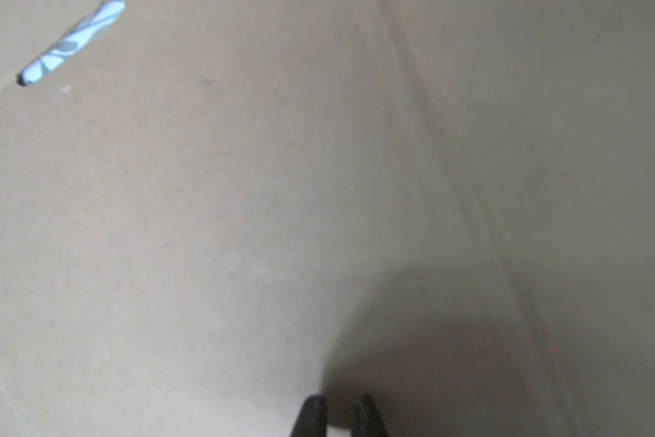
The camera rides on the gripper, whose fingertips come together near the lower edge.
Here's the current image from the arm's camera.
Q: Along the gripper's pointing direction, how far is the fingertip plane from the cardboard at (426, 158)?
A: about 1.5 centimetres
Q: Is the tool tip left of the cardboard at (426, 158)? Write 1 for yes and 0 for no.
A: 1
